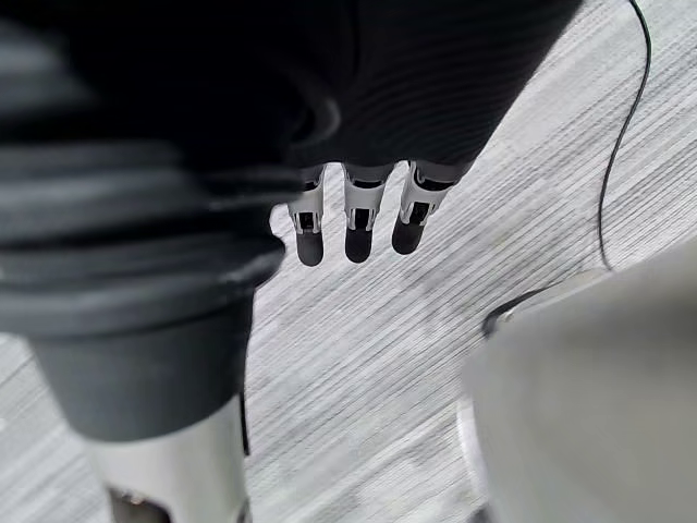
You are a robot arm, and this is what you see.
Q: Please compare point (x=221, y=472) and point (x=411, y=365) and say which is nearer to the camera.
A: point (x=221, y=472)
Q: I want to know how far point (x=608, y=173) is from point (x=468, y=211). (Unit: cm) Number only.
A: 20.8
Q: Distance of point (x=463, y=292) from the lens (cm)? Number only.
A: 53.1
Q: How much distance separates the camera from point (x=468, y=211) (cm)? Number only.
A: 54.8
